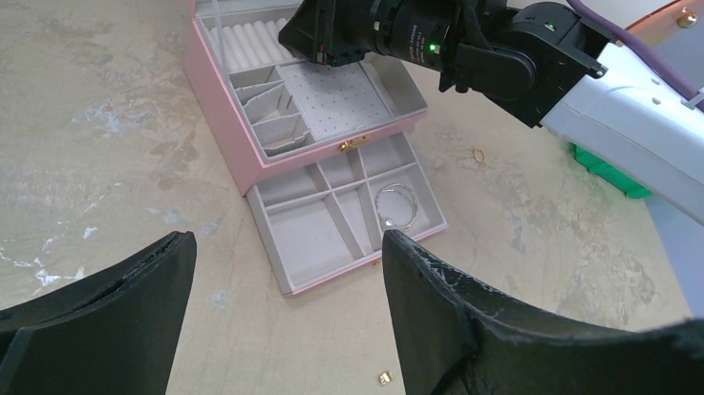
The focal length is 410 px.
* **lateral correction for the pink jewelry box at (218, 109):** Left.
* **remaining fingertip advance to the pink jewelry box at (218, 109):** 10 in.
